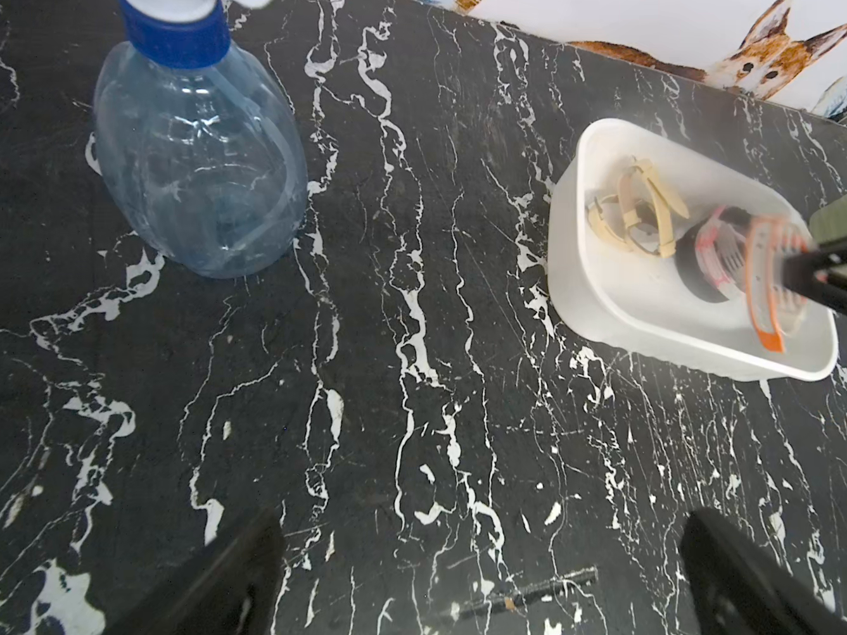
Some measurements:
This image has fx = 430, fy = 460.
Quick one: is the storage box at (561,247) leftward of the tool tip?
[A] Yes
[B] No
[B] No
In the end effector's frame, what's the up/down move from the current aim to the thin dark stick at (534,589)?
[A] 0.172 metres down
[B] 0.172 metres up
[A] 0.172 metres down
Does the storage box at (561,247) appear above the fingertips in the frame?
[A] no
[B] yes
[B] yes
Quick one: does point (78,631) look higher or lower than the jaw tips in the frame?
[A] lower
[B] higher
[A] lower
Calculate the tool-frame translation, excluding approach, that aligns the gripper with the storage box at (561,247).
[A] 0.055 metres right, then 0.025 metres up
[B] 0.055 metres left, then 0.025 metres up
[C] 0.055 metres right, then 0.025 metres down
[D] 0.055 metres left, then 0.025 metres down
[C] 0.055 metres right, then 0.025 metres down
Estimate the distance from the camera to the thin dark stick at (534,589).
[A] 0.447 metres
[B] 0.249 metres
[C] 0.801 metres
[B] 0.249 metres
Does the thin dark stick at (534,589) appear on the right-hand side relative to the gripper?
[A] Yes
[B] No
[A] Yes
